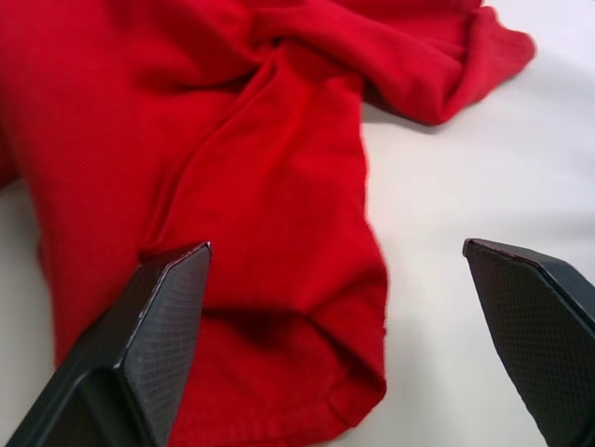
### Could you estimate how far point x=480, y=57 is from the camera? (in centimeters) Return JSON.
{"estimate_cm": 22.2}

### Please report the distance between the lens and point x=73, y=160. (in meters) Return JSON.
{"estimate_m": 0.081}

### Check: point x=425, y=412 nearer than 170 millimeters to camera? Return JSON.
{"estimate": true}

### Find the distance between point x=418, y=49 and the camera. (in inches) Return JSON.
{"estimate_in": 7.2}

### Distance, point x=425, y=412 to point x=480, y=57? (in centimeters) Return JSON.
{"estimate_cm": 21.1}

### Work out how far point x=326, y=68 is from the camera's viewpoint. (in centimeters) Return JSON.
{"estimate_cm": 16.2}

